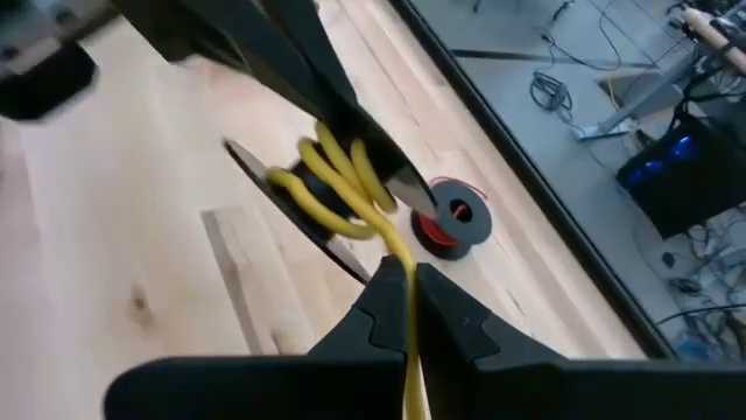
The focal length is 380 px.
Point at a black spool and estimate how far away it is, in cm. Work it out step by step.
Pixel: (462, 221)
Edge pixels: (422, 245), (478, 195)
Span in pixels = √((478 − 422)² + (245 − 195)²) = 75 px
Physical span ≈ 7.2 cm
Distance = focal length × physical span / span in pixels = 380 × 7.2 / 75 = 36.5 cm
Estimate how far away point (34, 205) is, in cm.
23.5
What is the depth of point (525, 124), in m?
2.101
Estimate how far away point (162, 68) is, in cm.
33.3
